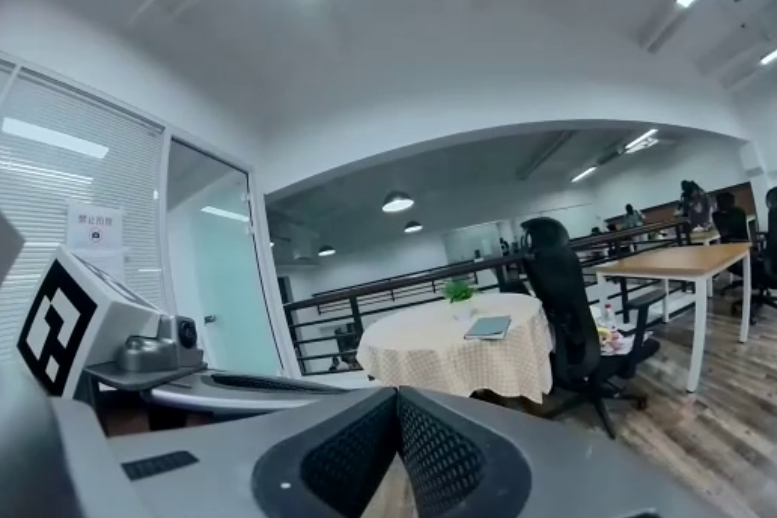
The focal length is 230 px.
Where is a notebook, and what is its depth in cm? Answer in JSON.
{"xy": [488, 329], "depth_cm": 82.9}
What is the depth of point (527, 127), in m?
1.74
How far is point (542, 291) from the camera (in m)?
1.11
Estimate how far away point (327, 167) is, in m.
1.98
